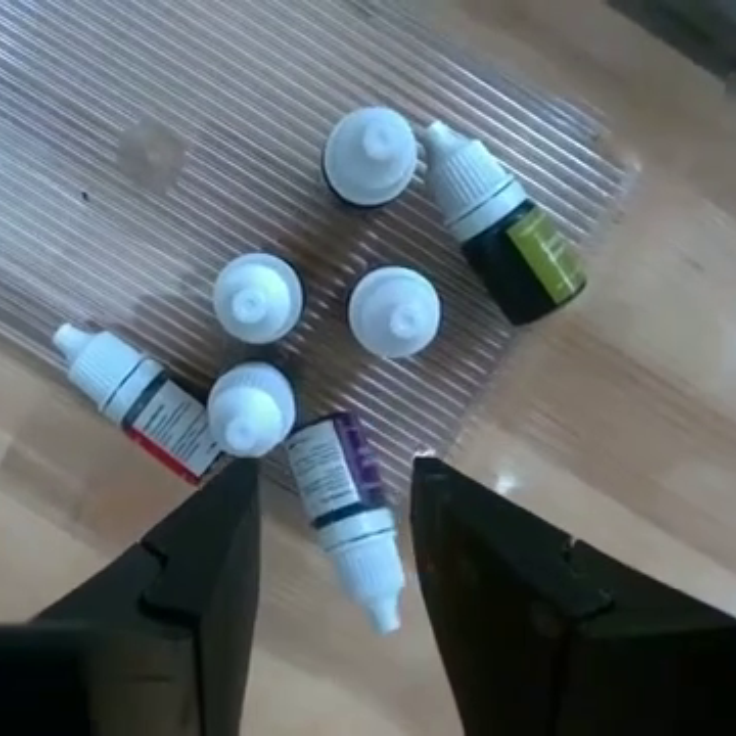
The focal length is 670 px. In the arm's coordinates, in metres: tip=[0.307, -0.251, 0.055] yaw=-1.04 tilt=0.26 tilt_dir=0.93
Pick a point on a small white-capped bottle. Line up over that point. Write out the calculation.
Small white-capped bottle: pixel (148, 405)
Going straight down, the gripper lands at: (337, 432)
Offset right in the image ≈ -0.043 m
Offset up in the image ≈ 0.006 m
Image right, in the arm's axes = (cos(yaw), sin(yaw)) = (cos(-1.04), sin(-1.04)) = (0.506, -0.862)
Image up, in the arm's axes = (-sin(yaw), cos(yaw)) = (0.862, 0.506)
Move = offset right × image right + offset up × image up = -0.043 × (0.506, -0.862) + 0.006 × (0.862, 0.506) = (-0.017, 0.040) m
Goal = tip + move = (0.307, -0.251) + (-0.017, 0.040) = (0.290, -0.211) m
Distance to move = √((-0.017)² + 0.040²) = 0.043 m
Lined up before the move (within 0.02 m)? 0.043 ≥ 0.02, so no
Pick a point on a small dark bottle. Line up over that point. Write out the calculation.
Small dark bottle: pixel (520, 254)
Going straight down, the gripper lands at: (337, 432)
Offset right in the image ≈ 0.038 m
Offset up in the image ≈ 0.039 m
Image right, in the arm's axes = (cos(yaw), sin(yaw)) = (cos(-1.04), sin(-1.04)) = (0.506, -0.862)
Image up, in the arm's axes = (-sin(yaw), cos(yaw)) = (0.862, 0.506)
Move = offset right × image right + offset up × image up = 0.038 × (0.506, -0.862) + 0.039 × (0.862, 0.506) = (0.053, -0.013) m
Goal = tip + move = (0.307, -0.251) + (0.053, -0.013) = (0.360, -0.264) m
Distance to move = √(0.053² + (-0.013)²) = 0.055 m
Lined up before the move (within 0.02 m)? 0.055 ≥ 0.02, so no
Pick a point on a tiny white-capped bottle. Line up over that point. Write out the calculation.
Tiny white-capped bottle: pixel (252, 397)
Going straight down, the gripper lands at: (337, 432)
Offset right in the image ≈ -0.018 m
Offset up in the image ≈ 0.009 m
Image right, in the arm's axes = (cos(yaw), sin(yaw)) = (cos(-1.04), sin(-1.04)) = (0.506, -0.862)
Image up, in the arm's axes = (-sin(yaw), cos(yaw)) = (0.862, 0.506)
Move = offset right × image right + offset up × image up = -0.018 × (0.506, -0.862) + 0.009 × (0.862, 0.506) = (-0.001, 0.020) m
Goal = tip + move = (0.307, -0.251) + (-0.001, 0.020) = (0.306, -0.231) m
Distance to move = √((-0.001)² + 0.020²) = 0.02002 m
Lined up before the move (within 0.02 m)? 0.02002 ≥ 0.02, so no
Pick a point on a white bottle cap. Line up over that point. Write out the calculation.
White bottle cap: pixel (371, 154)
Going straight down, the gripper lands at: (337, 432)
Offset right in the image ≈ 0.005 m
Offset up in the image ≈ 0.056 m
Image right, in the arm's axes = (cos(yaw), sin(yaw)) = (cos(-1.04), sin(-1.04)) = (0.506, -0.862)
Image up, in the arm's axes = (-sin(yaw), cos(yaw)) = (0.862, 0.506)
Move = offset right × image right + offset up × image up = 0.005 × (0.506, -0.862) + 0.056 × (0.862, 0.506) = (0.051, 0.024) m
Goal = tip + move = (0.307, -0.251) + (0.051, 0.024) = (0.358, -0.227) m
Distance to move = √(0.051² + 0.024²) = 0.056 m
Lined up before the move (within 0.02 m)? 0.056 ≥ 0.02, so no
